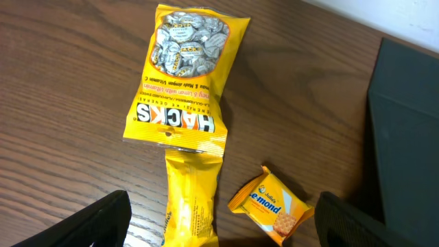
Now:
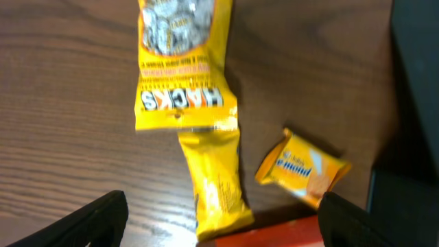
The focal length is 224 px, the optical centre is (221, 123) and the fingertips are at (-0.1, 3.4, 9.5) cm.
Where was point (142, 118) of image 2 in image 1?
[132, 127]
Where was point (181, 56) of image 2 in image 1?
[184, 79]
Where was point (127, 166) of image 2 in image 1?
[104, 171]
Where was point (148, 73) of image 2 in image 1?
[149, 87]
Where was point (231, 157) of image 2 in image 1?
[210, 183]
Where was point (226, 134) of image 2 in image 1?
[210, 160]
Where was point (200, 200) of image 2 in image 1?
[172, 218]
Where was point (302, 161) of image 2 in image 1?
[274, 199]
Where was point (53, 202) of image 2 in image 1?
[14, 194]
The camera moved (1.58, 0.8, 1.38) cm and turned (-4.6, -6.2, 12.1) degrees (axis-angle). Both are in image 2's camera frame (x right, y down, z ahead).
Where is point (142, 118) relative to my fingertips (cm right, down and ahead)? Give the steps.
Match in image 1: (132, 127)
Lens distortion: small
With the camera's turn undone = (132, 127) rotated by (4.6, 6.2, -12.1) degrees = (160, 125)
Parallax in x = 160 - 142 = 18 px
Pixels from centre = 160 - 221 = -61 px
Depth = (focal length * move right - pixels from centre * move ahead) / parallax = (224 * 1.58 - (-61) * 1.38) / 18 = (353.92 - (-84.18)) / 18 = 438.1 / 18 = 24.3 cm
Right of the camera = (x - centre x) * depth / focal length = (142 - 221) * 24.3 / 224 = -8.6 cm
Down from the camera = (y - centre y) * depth / focal length = (118 - 123) * 24.3 / 224 = -0.5 cm
Offset = (right, down, depth) - fingertips = (-8.6, -0.5, 24.3) - (-0.1, 3.4, 9.5) = (-8.5, -3.9, 14.8) cm
Between the fingers? no
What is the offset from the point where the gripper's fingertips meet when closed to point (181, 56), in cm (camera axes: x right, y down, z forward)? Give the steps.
Match in image 1: (184, 79)
Lens distortion: small
With the camera's turn undone = (184, 79) rotated by (4.6, 6.2, -12.1) degrees = (198, 67)
Parallax in x = 198 - 181 = 17 px
Pixels from centre = 198 - 221 = -23 px
Depth = (focal length * move right - pixels from centre * move ahead) / parallax = (224 * 1.58 - (-23) * 1.38) / 17 = (353.92 - (-31.74)) / 17 = 385.66 / 17 = 22.7 cm
Right of the camera = (x - centre x) * depth / focal length = (181 - 221) * 22.7 / 224 = -4.1 cm
Down from the camera = (y - centre y) * depth / focal length = (56 - 123) * 22.7 / 224 = -6.8 cm
Offset = (right, down, depth) - fingertips = (-4.1, -6.8, 22.7) - (-0.1, 3.4, 9.5) = (-4.0, -10.2, 13.2) cm
Between the fingers? no
